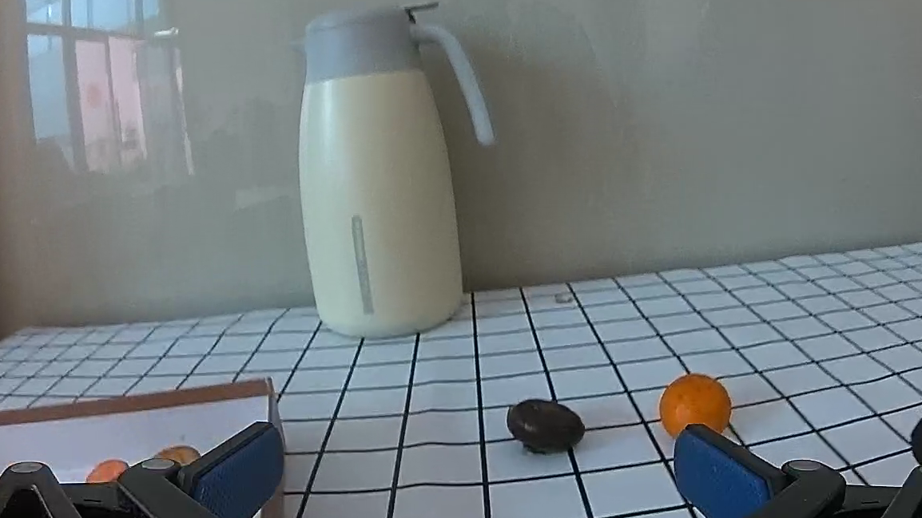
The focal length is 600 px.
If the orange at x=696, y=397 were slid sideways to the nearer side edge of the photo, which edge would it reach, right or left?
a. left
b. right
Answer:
b. right
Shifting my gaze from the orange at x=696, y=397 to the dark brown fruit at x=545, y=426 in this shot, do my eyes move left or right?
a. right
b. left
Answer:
b. left
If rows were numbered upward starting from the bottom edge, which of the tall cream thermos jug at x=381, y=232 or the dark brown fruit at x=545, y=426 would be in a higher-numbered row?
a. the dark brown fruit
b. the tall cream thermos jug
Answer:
b. the tall cream thermos jug
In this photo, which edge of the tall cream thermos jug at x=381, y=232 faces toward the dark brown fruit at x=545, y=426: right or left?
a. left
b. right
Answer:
b. right
